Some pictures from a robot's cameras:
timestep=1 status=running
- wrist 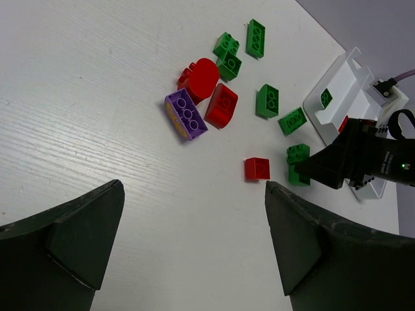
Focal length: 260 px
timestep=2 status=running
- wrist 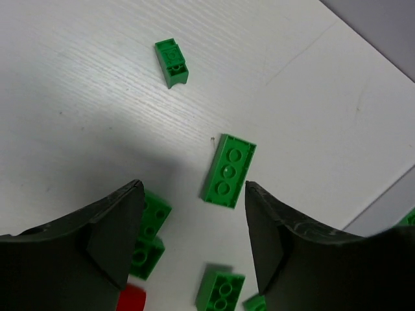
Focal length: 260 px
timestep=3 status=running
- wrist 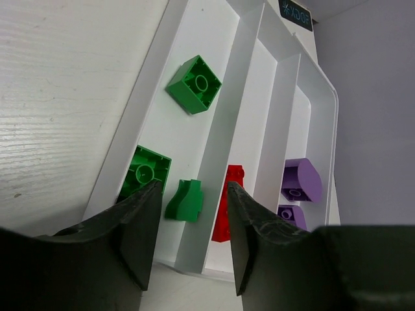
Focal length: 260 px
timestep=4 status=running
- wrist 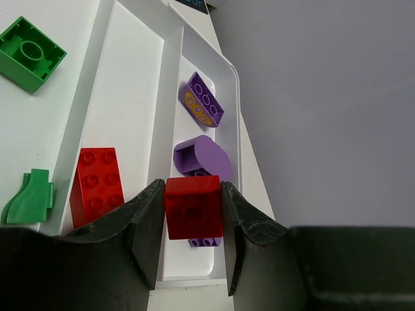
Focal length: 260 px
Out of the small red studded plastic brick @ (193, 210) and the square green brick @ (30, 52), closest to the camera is the small red studded plastic brick.
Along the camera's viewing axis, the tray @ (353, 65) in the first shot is 64 cm out.
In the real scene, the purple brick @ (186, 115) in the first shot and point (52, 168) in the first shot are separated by 17 cm, point to point.
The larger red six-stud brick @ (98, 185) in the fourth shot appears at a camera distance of 18 cm.
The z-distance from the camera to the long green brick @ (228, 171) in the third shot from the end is 23 cm.
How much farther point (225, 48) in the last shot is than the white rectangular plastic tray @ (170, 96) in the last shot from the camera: 23 cm.
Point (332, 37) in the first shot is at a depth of 63 cm.
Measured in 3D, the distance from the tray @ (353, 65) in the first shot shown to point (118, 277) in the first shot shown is 70 cm.
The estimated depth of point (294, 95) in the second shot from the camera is 25 cm.
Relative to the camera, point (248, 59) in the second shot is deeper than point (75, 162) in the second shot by 3 cm.
